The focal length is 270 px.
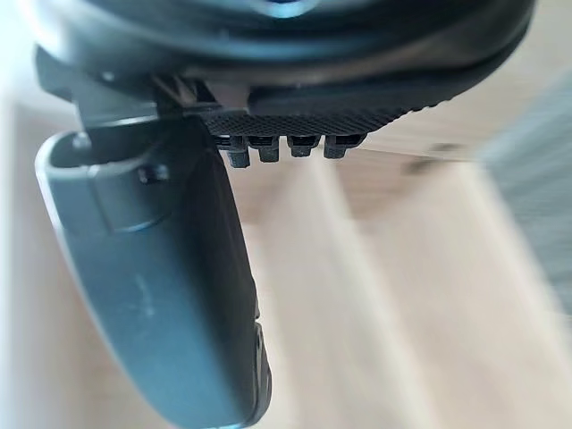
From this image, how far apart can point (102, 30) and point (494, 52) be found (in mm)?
72

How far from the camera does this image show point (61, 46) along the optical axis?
0.141ft

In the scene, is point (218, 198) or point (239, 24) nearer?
point (239, 24)

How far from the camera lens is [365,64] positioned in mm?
48

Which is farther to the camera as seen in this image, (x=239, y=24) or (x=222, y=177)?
(x=222, y=177)

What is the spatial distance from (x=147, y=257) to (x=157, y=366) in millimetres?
32

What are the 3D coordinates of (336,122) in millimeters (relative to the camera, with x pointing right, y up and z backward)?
(13, 26, -75)

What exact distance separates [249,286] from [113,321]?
34mm

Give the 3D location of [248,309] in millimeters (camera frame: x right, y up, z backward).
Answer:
(-12, -26, -77)

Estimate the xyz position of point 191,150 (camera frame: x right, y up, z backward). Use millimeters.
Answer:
(-20, 14, -55)

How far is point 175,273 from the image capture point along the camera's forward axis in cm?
5.5

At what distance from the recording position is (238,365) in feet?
0.244

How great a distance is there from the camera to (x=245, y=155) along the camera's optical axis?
4.59 inches

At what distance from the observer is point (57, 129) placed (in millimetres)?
295

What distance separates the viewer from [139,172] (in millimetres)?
46

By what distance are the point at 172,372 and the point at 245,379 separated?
2.1 centimetres

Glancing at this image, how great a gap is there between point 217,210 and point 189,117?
2.1 centimetres

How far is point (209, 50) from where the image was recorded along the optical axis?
44 mm

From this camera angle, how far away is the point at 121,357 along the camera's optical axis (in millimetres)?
64
